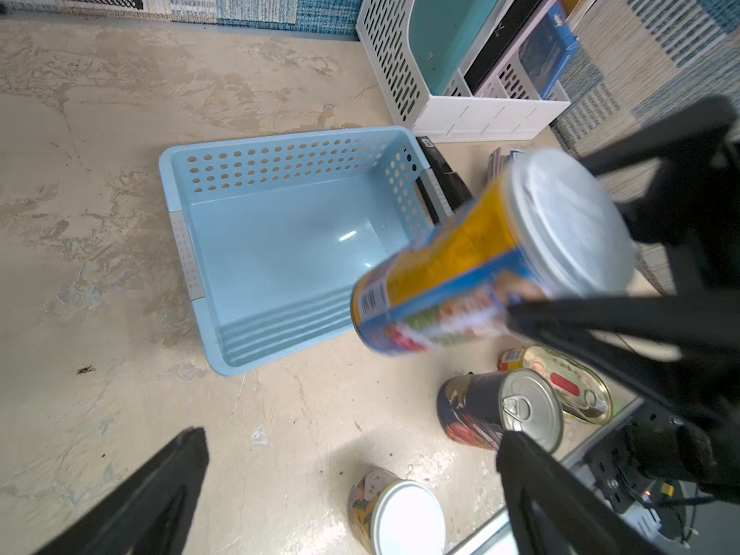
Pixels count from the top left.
Prompt: The surface at (158, 204) or the surface at (550, 518), farther from camera? Answer in JSON.
Response: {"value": "surface at (158, 204)"}

Prompt: The surface at (273, 513) or the surface at (480, 484), farther from camera? Answer in JSON.
Response: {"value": "surface at (480, 484)"}

Prompt: The surface at (358, 170) or the surface at (266, 429), farther from camera? Answer in JSON.
Response: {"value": "surface at (358, 170)"}

Prompt: Give the 3D distance separating the surface at (406, 221) and the surface at (480, 484). Report lengths in centimetres. Answer in JSON.
Response: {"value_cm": 31.4}

Prompt: How much distance separates the camera from the surface at (406, 221)? Report lengths in centimetres. Answer in JSON.
Response: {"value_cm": 43.2}

Prompt: Give the 3D distance separating the surface at (266, 429) and the surface at (158, 204). Report lengths in centimetres. Answer in JSON.
Response: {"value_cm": 25.6}

